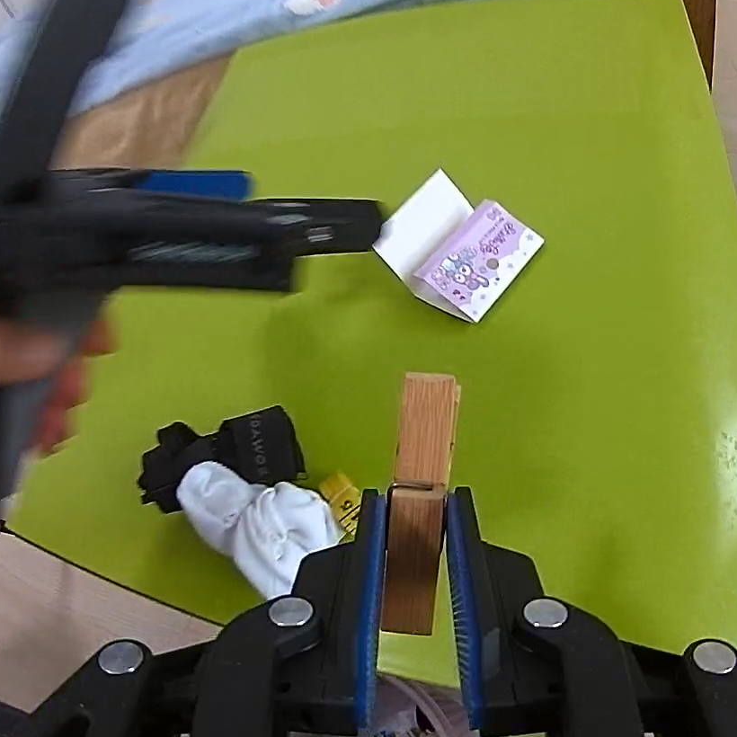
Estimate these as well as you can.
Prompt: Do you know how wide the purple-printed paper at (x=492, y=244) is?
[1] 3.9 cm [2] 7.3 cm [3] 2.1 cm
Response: 1

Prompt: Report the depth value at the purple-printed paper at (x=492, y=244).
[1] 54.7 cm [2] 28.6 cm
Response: 2

